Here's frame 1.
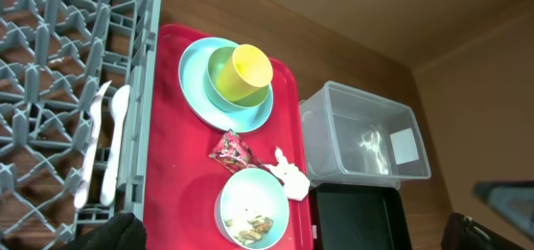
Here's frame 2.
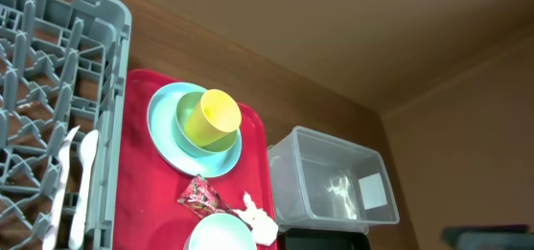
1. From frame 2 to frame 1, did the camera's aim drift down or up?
down
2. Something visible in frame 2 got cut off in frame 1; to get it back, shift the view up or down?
up
